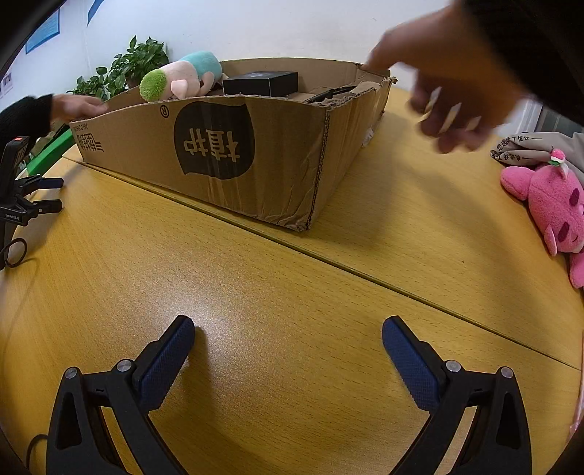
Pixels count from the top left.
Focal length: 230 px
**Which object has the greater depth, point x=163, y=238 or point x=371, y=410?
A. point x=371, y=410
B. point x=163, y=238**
B. point x=163, y=238

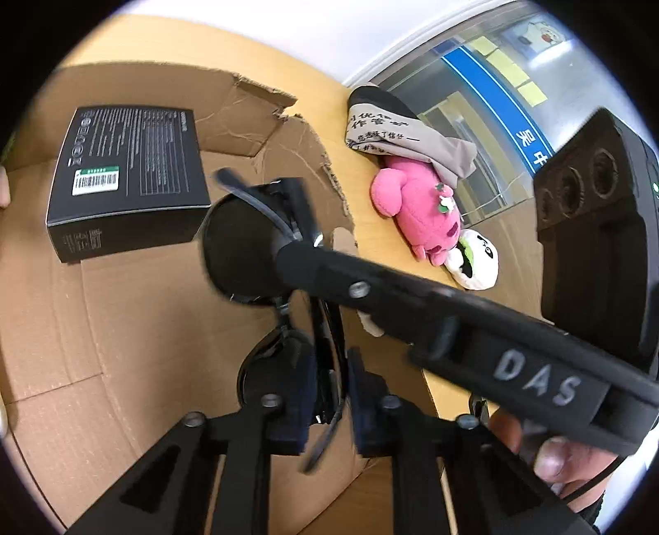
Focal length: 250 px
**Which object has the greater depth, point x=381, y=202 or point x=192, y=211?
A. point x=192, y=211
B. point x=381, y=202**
B. point x=381, y=202

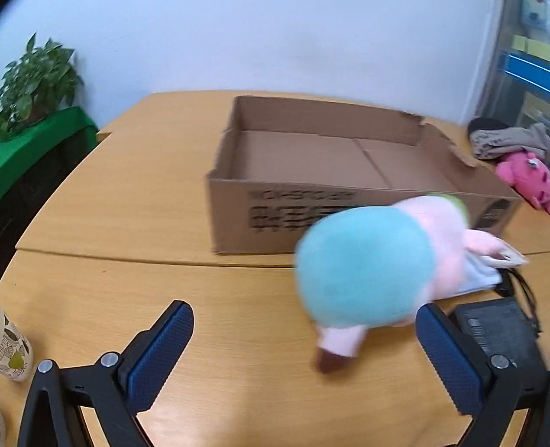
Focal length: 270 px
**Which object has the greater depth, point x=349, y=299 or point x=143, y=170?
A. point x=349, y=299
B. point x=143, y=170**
B. point x=143, y=170

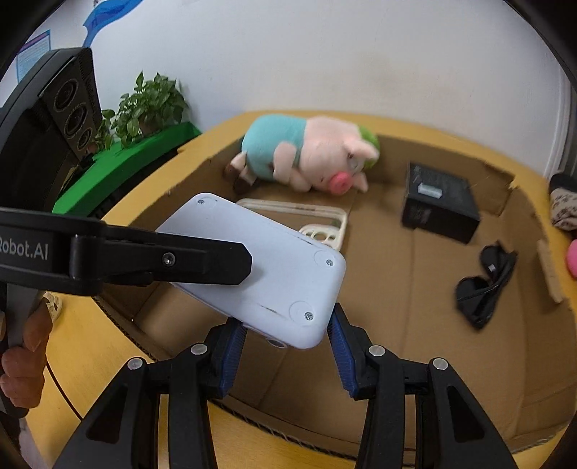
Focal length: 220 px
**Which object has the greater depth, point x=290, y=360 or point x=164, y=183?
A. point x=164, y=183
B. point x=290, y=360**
A. point x=164, y=183

